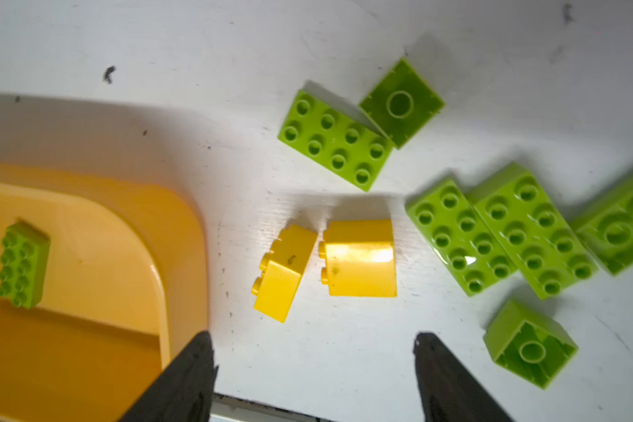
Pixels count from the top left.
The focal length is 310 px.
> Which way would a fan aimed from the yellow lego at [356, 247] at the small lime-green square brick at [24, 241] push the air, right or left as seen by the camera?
left
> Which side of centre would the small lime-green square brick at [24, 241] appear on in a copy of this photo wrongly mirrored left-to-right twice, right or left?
left
